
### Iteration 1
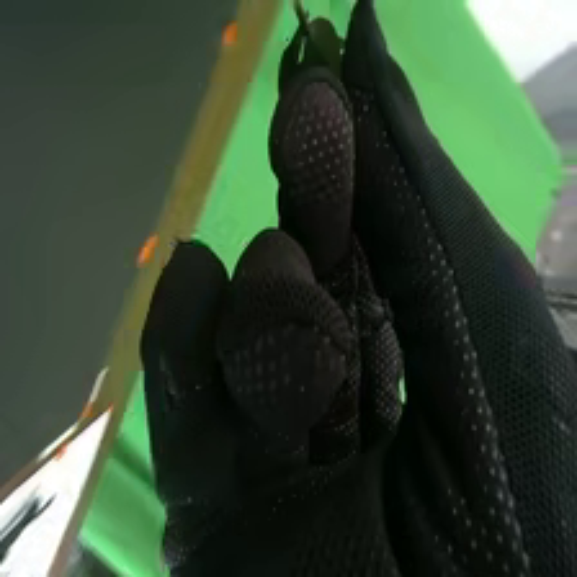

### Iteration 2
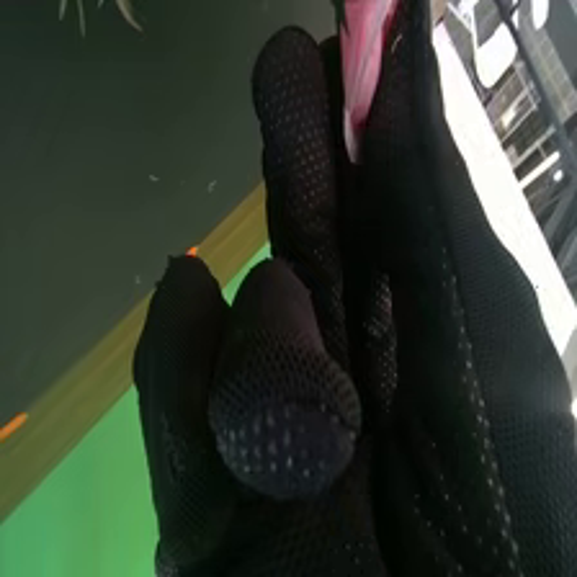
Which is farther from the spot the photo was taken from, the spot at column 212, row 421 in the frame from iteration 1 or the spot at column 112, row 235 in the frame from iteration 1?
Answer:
The spot at column 112, row 235 in the frame from iteration 1
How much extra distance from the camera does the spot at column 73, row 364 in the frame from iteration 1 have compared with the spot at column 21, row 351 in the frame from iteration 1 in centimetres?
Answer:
Roughly 5.8cm
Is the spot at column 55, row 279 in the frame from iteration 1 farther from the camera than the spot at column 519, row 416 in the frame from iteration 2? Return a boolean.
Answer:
True
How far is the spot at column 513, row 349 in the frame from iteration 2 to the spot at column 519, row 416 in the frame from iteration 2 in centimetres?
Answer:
Roughly 0.8cm
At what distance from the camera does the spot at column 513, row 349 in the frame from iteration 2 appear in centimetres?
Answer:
Roughly 6.1cm
